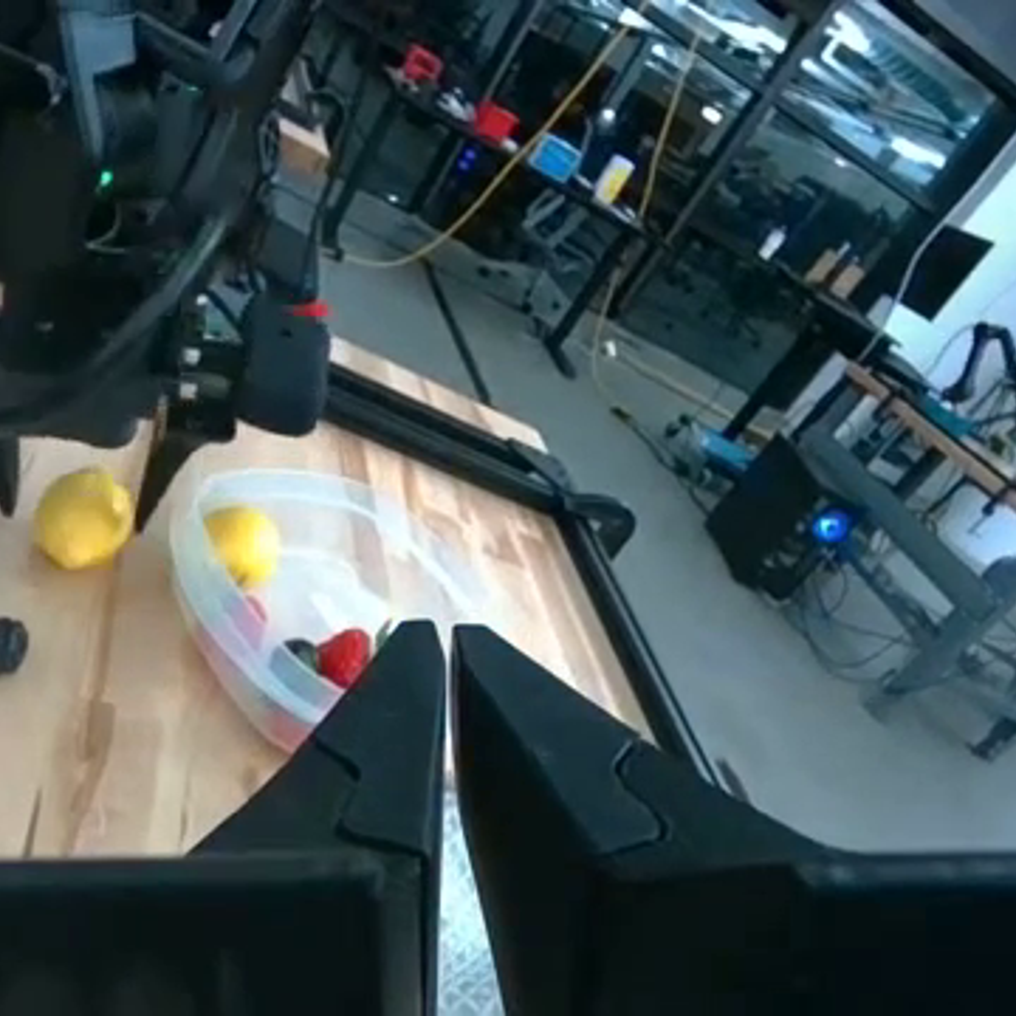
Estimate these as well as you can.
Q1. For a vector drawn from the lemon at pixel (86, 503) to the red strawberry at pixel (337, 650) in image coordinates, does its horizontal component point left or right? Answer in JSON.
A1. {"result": "right"}

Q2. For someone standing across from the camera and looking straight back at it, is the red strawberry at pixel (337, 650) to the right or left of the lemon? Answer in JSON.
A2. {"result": "left"}

